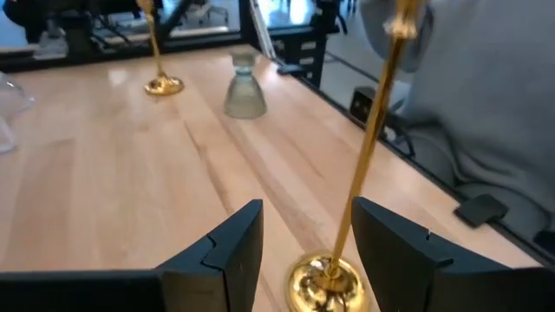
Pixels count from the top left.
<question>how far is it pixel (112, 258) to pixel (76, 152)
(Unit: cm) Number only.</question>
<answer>18.4</answer>
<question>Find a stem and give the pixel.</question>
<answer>(368, 148)</answer>
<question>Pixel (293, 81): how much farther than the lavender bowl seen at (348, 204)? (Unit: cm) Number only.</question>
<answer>Not found.</answer>
